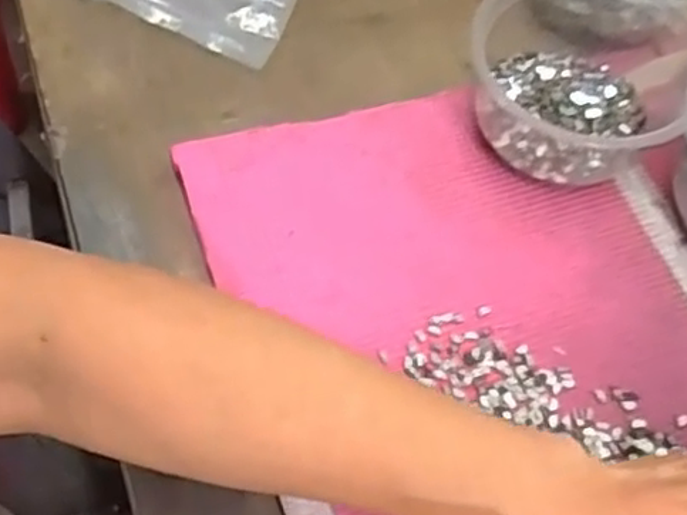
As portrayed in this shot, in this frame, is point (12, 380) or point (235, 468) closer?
point (12, 380)

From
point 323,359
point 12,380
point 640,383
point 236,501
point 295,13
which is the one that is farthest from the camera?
point 295,13

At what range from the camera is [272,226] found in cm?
42.2

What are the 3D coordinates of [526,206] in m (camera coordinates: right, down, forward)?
(0.092, -0.026, 0.456)

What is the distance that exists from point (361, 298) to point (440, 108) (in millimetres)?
128

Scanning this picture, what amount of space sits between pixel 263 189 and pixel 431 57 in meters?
0.14

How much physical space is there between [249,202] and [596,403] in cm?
18.7

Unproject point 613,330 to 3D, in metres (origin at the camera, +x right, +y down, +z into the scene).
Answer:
(0.126, 0.035, 0.429)

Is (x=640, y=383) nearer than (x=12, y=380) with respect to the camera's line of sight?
No

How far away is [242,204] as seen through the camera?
426 millimetres

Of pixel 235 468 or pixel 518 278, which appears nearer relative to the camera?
pixel 235 468

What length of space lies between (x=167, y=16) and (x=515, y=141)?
0.21m

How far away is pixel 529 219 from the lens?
453 mm

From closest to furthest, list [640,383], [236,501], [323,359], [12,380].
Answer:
1. [12,380]
2. [323,359]
3. [236,501]
4. [640,383]

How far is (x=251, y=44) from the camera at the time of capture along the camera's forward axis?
48.9 centimetres

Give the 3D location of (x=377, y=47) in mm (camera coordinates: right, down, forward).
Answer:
(18, -122, 507)

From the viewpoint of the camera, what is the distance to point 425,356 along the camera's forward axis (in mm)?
403

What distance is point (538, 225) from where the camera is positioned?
1.484 ft

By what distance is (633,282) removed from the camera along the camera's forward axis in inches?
17.50

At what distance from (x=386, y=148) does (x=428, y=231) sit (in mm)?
53

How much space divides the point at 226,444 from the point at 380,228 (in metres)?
0.17

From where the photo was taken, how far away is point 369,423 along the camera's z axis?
12.03 inches

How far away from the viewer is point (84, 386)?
0.28 meters
